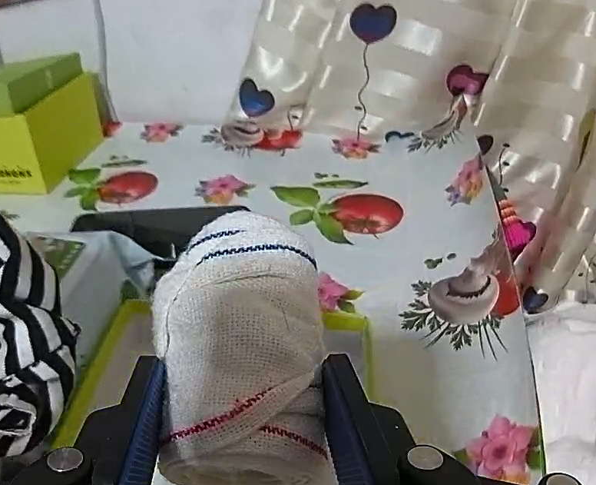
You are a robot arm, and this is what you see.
Q: The spot at (508,360) — depth? (in centimetres) Answer in JSON.
A: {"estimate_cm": 25.7}
Q: how far behind the white rolled cloth at (240,331), depth-wise, is the spot at (301,135)? (in centimetres) Answer in JSON.
A: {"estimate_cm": 44.7}
Q: which is nearer, the spot at (443,218) or the spot at (167,118)
Answer in JSON.
A: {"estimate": "spot at (443,218)"}
Q: the depth at the spot at (198,292)? (in centimetres) Answer in JSON.
A: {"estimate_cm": 11.4}
Q: depth of the spot at (316,410)
(in centimetres) Answer in JSON.
A: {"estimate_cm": 11.0}
Q: Roughly how far is the white rolled cloth at (240,331) from the spot at (301,135) in the actual scene? (in centimetres) Answer in JSON.
A: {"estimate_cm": 47.2}
Q: Distance, the spot at (346,125) to the spot at (508,360)? (in centimetres) Answer in JSON.
A: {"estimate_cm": 34.9}
Q: Estimate the camera's range to the spot at (346,125). (in centimetres) Answer in JSON.
A: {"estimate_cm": 53.2}
